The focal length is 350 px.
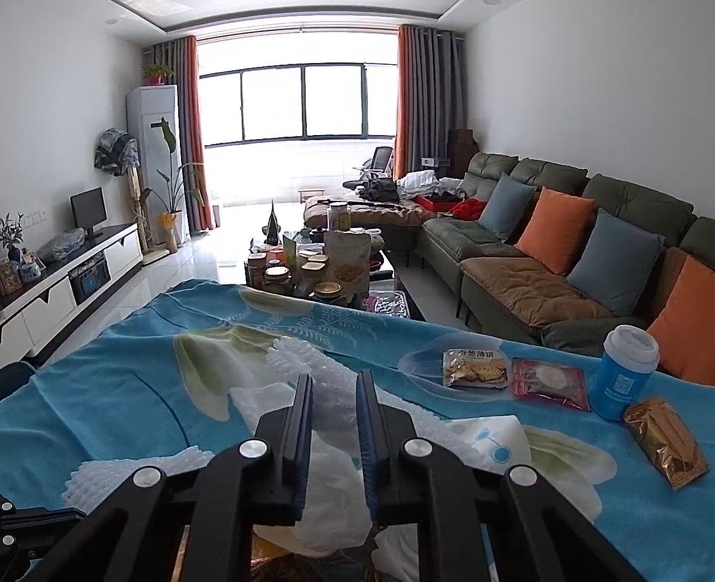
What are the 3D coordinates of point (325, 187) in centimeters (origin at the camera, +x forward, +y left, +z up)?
(495.6, 46.5, 153.1)

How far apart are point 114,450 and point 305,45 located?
4.979 meters

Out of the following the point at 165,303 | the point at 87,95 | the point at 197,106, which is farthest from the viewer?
the point at 197,106

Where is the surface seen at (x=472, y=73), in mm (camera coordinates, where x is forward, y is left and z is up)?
(3126, -1312, 2396)

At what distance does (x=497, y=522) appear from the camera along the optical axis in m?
0.058

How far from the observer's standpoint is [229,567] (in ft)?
0.128

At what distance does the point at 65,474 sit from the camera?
16.6cm

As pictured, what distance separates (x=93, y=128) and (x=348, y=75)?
3.671 m

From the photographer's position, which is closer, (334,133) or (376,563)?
(376,563)

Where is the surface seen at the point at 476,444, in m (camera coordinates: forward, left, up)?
(0.189, -0.075, -0.094)

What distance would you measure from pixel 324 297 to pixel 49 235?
88.81 inches

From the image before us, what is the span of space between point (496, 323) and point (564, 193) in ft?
2.820

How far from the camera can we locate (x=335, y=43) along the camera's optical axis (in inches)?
147.82

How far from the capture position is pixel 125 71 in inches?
96.81

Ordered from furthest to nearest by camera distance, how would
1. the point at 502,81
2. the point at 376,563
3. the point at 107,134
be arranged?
1. the point at 502,81
2. the point at 107,134
3. the point at 376,563

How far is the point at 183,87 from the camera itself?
2.939 metres

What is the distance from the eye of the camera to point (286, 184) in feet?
16.293

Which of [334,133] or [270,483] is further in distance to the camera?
[334,133]

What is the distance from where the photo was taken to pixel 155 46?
2.683m

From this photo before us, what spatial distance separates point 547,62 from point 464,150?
147.8cm

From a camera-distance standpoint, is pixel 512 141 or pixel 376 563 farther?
pixel 512 141

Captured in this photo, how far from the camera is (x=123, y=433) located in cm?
22.2

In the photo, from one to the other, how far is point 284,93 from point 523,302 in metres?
4.758
